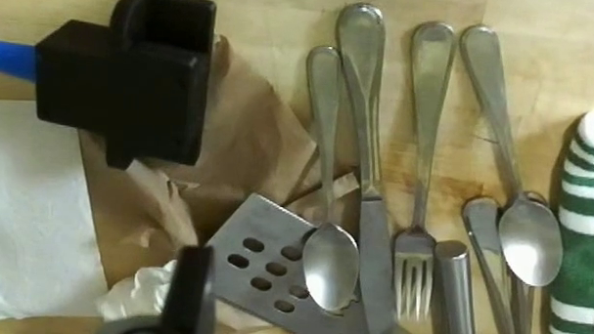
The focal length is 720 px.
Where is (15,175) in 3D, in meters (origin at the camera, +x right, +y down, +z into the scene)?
(-0.185, 0.006, 0.464)

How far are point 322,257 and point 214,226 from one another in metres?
0.07

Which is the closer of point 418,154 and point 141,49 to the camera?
point 141,49

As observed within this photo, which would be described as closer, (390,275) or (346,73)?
(346,73)

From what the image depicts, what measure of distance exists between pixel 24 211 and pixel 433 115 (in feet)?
0.90

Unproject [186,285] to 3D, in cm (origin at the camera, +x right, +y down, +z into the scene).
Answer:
(-2.1, 2.3, 13.4)

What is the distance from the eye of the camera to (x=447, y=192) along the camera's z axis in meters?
0.45

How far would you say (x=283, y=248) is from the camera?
1.528 feet

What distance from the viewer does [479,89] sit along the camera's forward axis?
406 mm

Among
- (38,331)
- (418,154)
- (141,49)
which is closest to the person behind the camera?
(141,49)

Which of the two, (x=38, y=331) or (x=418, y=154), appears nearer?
(x=418, y=154)

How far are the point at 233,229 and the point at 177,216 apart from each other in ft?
0.12

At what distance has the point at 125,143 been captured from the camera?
397 mm

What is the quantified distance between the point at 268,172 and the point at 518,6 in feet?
0.56

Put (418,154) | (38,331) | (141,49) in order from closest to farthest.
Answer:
(141,49) < (418,154) < (38,331)

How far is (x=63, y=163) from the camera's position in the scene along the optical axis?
17.94 inches

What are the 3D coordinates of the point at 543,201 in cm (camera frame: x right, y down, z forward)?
(14.8, 2.1, 43.8)

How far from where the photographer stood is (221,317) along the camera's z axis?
19.36 inches

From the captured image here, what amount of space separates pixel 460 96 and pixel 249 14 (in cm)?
12.8

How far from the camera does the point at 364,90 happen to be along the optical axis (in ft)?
1.34

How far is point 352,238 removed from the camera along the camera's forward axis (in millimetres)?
454

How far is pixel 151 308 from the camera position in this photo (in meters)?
0.46

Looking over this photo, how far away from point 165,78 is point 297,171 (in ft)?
0.35
